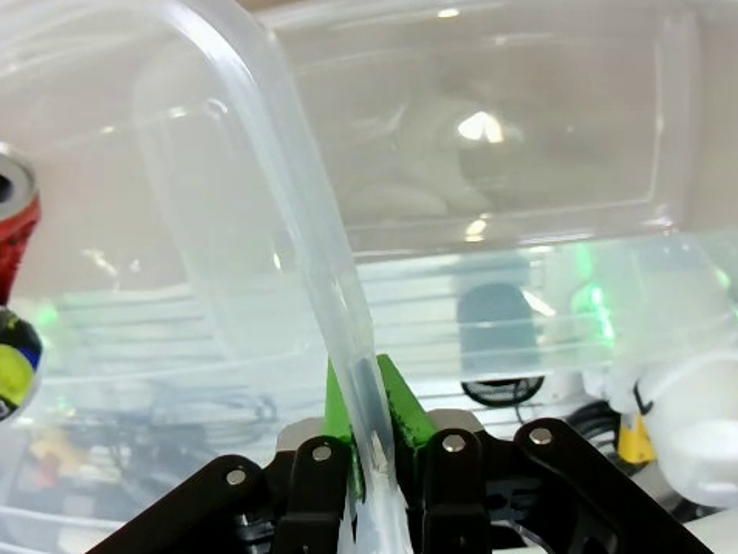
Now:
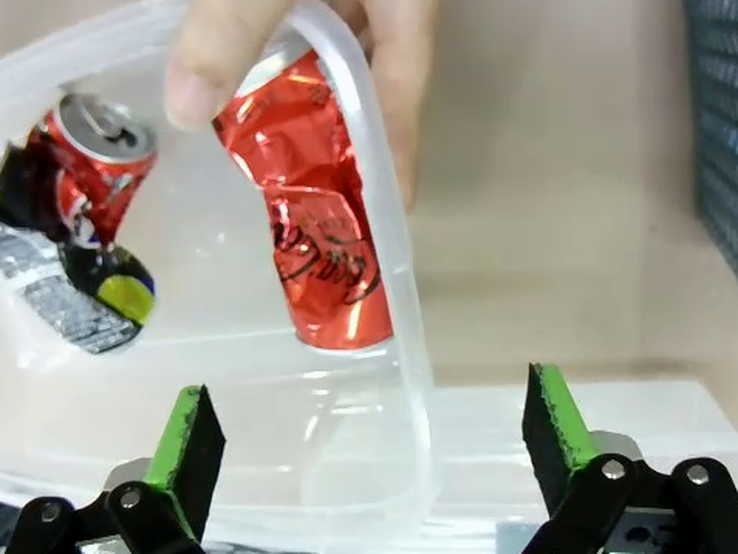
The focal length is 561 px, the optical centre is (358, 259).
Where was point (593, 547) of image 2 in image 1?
on the gripper
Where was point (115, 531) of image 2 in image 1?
on the gripper
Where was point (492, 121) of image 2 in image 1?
out of view
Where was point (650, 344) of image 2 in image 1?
out of view
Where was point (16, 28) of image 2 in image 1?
out of view
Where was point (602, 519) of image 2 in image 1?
on the gripper
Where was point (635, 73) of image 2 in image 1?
out of view
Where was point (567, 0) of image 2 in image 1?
out of view
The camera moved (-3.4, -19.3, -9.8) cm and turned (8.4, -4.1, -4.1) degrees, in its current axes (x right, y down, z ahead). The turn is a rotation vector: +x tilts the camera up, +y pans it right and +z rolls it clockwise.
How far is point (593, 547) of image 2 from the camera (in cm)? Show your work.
In image 1: it moves with the camera, so can't triangulate
Depth by eye ~ 7.5 cm
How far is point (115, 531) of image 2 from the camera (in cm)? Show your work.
In image 1: it moves with the camera, so can't triangulate
Depth by eye ~ 8.8 cm
